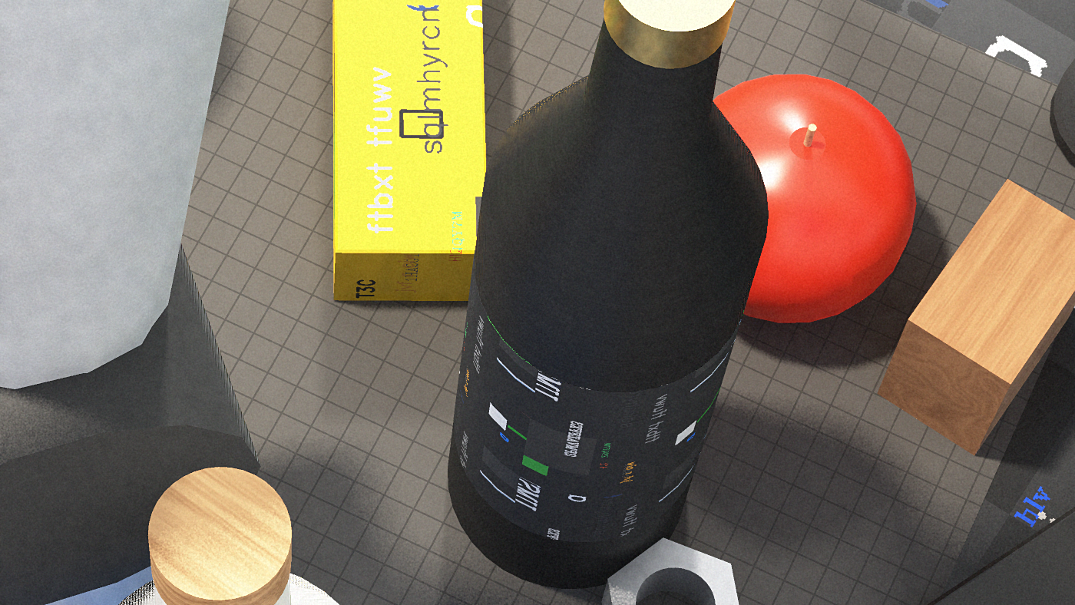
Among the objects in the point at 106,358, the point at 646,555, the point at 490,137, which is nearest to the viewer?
the point at 106,358

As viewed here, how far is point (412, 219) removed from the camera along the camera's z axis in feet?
3.281

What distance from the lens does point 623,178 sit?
0.788 metres

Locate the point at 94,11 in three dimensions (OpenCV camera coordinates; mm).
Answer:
(-85, -56, 609)

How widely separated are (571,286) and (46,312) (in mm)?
155

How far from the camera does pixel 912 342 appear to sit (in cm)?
98.5

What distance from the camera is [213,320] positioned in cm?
101.9

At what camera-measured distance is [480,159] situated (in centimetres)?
101.1

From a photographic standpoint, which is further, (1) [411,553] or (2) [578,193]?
(1) [411,553]

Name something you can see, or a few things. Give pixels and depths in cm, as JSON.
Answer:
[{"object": "block", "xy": [986, 319], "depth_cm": 97.7}]

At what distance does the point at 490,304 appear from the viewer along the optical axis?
0.853 metres

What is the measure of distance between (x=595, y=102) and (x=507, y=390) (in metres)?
0.130

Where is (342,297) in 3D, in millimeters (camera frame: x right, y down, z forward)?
(-63, -2, 1023)

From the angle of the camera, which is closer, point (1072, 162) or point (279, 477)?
point (279, 477)

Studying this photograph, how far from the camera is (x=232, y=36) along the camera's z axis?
1065 millimetres

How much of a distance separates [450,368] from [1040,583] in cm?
19.8

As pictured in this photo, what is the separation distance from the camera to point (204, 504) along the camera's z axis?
2.196 feet

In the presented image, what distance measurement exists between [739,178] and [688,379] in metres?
0.071
